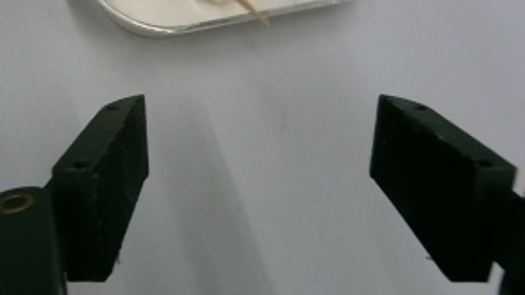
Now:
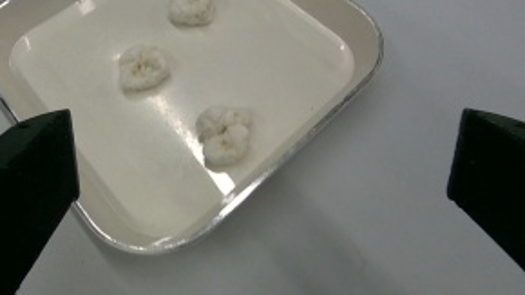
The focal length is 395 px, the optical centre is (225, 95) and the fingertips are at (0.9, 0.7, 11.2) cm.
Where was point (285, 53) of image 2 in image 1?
out of view
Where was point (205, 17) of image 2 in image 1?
out of view
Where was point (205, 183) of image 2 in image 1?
[187, 5]
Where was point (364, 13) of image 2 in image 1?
out of view
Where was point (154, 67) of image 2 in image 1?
out of view
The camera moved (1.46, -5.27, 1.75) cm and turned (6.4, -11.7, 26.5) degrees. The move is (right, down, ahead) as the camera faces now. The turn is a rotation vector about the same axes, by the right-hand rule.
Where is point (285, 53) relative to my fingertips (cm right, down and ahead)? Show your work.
Match in image 1: out of view, so can't triangulate
Depth by eye: about 19.3 cm
Right of the camera = (x - centre x) * depth / focal length = (285 - 225) * 19.3 / 395 = 2.9 cm
Down from the camera = (y - centre y) * depth / focal length = (53 - 95) * 19.3 / 395 = -2.1 cm
Offset = (right, down, depth) - fingertips = (2.9, -2.1, 19.3) - (0.9, 0.7, 11.2) = (2.0, -2.8, 8.1) cm
Is that point where the fingertips would close? no
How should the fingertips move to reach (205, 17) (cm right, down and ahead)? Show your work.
Match in image 1: out of view, so can't triangulate
Depth by eye: about 19.7 cm
Right of the camera = (x - centre x) * depth / focal length = (205 - 225) * 19.7 / 395 = -1.0 cm
Down from the camera = (y - centre y) * depth / focal length = (17 - 95) * 19.7 / 395 = -3.9 cm
Offset = (right, down, depth) - fingertips = (-1.0, -3.9, 19.7) - (0.9, 0.7, 11.2) = (-1.9, -4.6, 8.5) cm
Is that point where the fingertips would close? no
